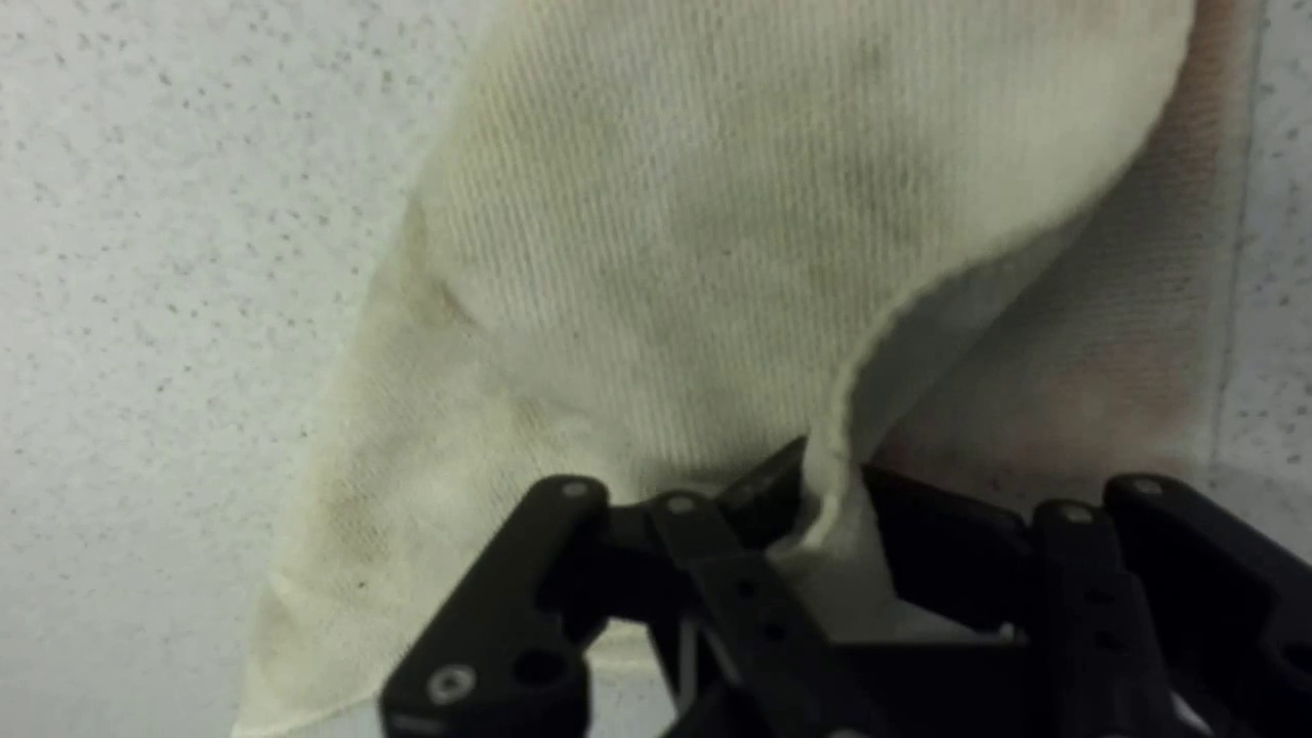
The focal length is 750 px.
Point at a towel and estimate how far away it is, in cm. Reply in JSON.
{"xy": [753, 193], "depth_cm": 14.6}
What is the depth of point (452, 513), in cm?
19.5
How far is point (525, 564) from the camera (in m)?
0.109
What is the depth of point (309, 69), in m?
0.159
